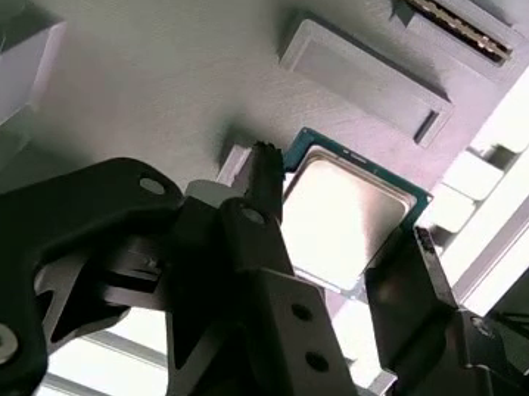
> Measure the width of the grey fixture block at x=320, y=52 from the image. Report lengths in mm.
around 17 mm
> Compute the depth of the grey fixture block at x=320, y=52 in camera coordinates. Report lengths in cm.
around 18 cm
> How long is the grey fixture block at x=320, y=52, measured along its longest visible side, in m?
around 0.06 m
